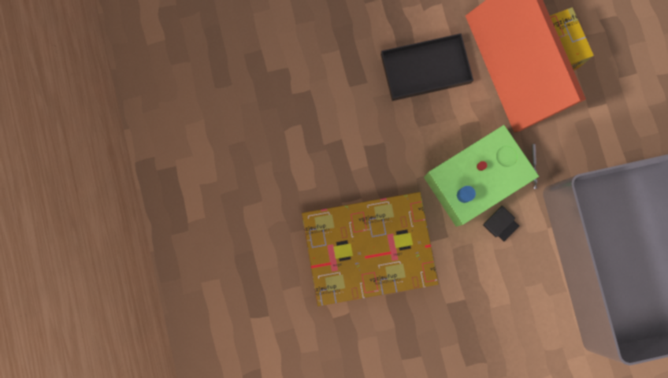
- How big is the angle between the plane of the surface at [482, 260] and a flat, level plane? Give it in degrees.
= 0
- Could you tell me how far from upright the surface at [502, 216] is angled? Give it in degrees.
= 90
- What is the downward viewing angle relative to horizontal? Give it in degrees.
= 83
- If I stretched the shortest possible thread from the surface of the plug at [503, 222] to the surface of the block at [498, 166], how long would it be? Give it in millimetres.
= 8
